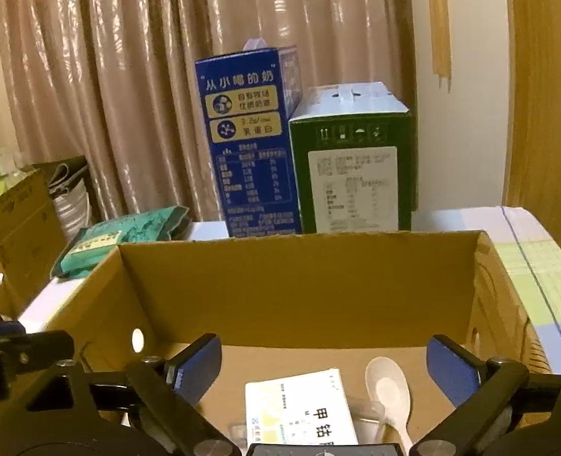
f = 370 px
(1) Which one is less deep in the scene, the point at column 170, row 9 or the point at column 404, row 314?
Solution: The point at column 404, row 314
(2) Which one is less deep in the scene, the point at column 328, row 43 or the point at column 476, row 159?
Solution: The point at column 476, row 159
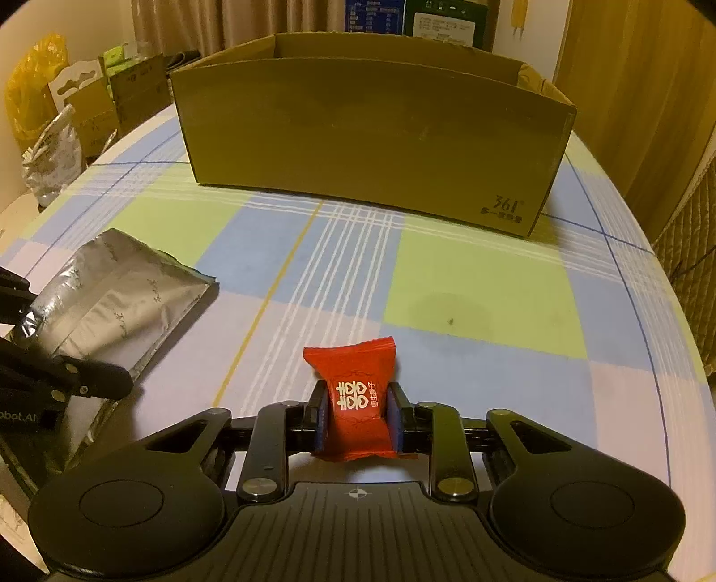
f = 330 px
(3) Which one is less deep in the scene, the point at column 588, row 292 or the point at column 393, row 37?
Solution: The point at column 588, row 292
(4) Which one is less deep in the scene, the point at column 186, row 370 or the point at column 361, row 479?
Solution: The point at column 361, row 479
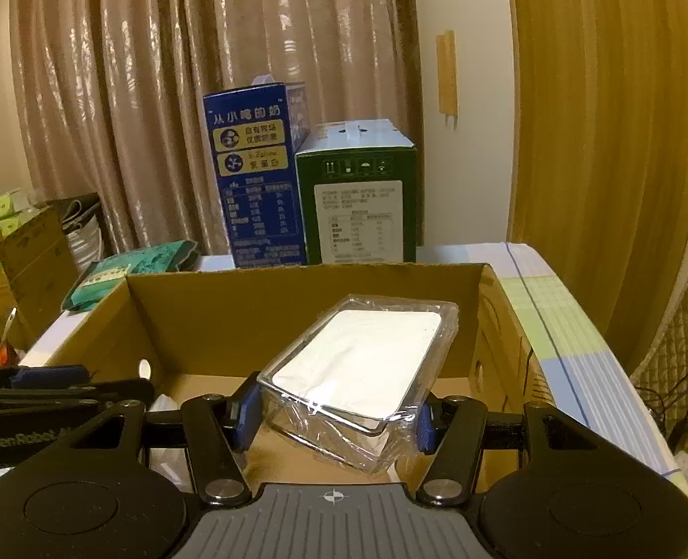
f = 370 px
(5) Which one is less deep in the scene, the point at column 355, row 236 or the point at column 248, row 540?
Solution: The point at column 248, row 540
(6) Which one is less deep in the scene, the point at column 612, row 172 or the point at column 452, row 411?
Solution: The point at column 452, row 411
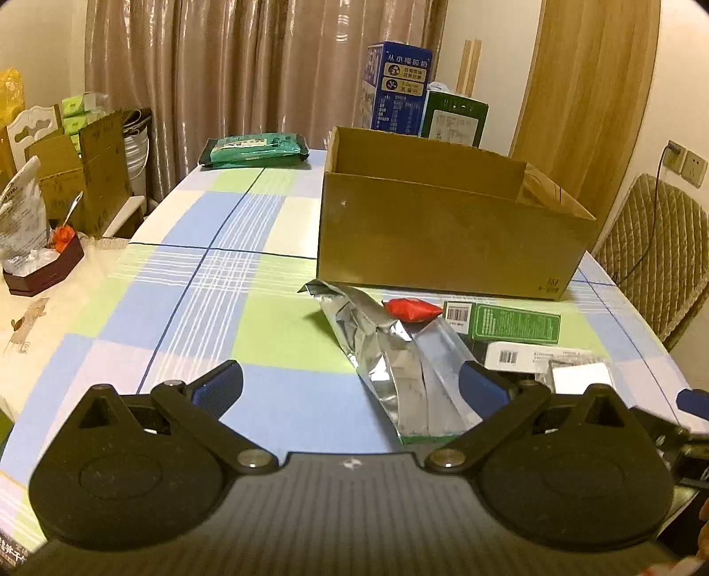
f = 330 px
(7) Which one is less deep in the scene, the point at column 467, row 162 or the point at column 555, row 287?
Solution: The point at column 555, row 287
(8) Which one is less deep in the scene, the point at column 140, row 118 or the point at column 525, row 298?
Solution: The point at column 525, row 298
